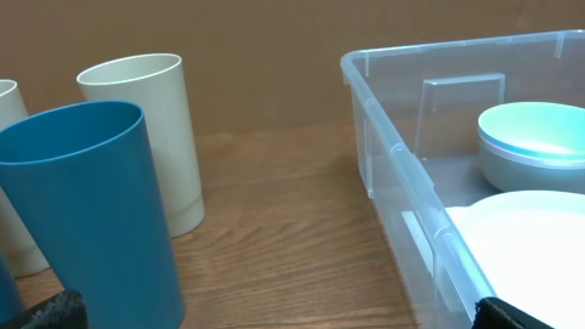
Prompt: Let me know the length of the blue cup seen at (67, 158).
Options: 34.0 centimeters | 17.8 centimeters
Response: 17.8 centimeters

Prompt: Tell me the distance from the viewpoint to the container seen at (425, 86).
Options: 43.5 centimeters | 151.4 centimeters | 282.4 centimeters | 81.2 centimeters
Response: 43.5 centimeters

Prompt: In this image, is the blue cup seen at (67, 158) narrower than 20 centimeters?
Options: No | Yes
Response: Yes

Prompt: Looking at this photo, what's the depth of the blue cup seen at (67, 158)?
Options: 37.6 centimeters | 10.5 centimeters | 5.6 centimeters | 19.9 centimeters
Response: 19.9 centimeters

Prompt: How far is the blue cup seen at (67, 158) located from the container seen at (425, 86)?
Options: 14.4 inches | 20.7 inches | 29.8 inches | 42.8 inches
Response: 14.4 inches

